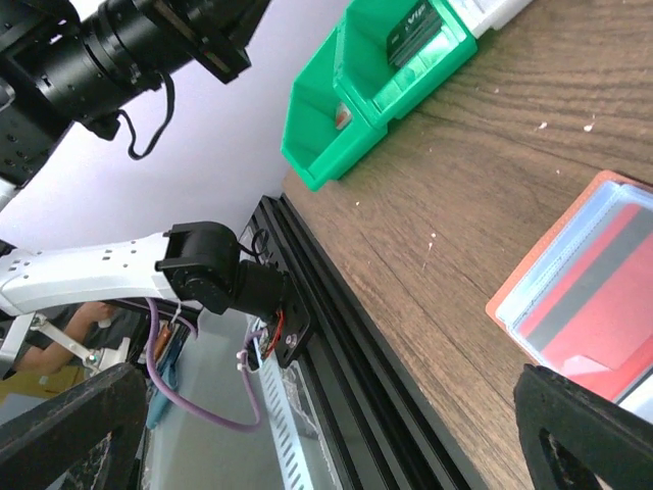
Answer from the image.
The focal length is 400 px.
### Is the card holder at (x=597, y=291) less than 0.07m from the gripper's fingertips?
[1] No [2] Yes
[1] No

